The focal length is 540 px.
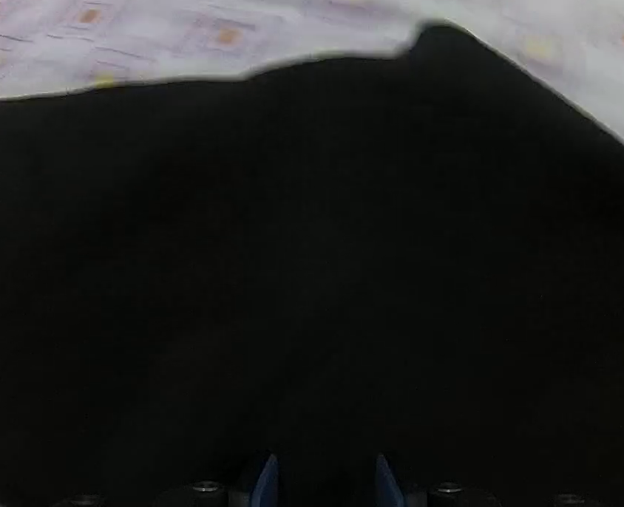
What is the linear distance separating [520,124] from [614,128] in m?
0.067

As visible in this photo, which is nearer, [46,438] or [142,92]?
[46,438]

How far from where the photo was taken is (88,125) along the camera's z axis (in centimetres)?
17.5

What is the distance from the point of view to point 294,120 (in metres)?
0.169

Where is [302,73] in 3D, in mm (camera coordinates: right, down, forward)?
(-3, -60, 178)

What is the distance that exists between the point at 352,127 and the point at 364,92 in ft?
0.047

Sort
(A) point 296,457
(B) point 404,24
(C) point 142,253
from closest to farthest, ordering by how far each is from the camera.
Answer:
(A) point 296,457
(C) point 142,253
(B) point 404,24

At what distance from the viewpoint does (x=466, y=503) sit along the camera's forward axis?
8.1 centimetres

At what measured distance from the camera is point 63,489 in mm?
136

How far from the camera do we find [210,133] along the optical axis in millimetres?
169

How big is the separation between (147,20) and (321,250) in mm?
163

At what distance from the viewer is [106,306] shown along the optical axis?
15.2cm

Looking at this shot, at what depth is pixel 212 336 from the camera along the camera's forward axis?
0.483 ft

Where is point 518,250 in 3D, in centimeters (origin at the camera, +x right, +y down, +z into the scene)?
(5.9, -0.2, 15.2)

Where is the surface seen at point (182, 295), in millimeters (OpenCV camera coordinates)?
(-36, 11, 152)

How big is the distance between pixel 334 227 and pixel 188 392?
0.060 m

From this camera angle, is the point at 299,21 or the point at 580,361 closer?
the point at 580,361

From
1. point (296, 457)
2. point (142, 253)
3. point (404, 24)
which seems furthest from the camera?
point (404, 24)

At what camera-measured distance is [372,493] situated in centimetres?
12.7

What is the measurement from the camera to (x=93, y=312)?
5.97 inches

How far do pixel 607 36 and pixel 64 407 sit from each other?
0.269 m

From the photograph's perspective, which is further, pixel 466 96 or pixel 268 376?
pixel 466 96

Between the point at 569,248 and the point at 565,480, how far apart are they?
0.219ft
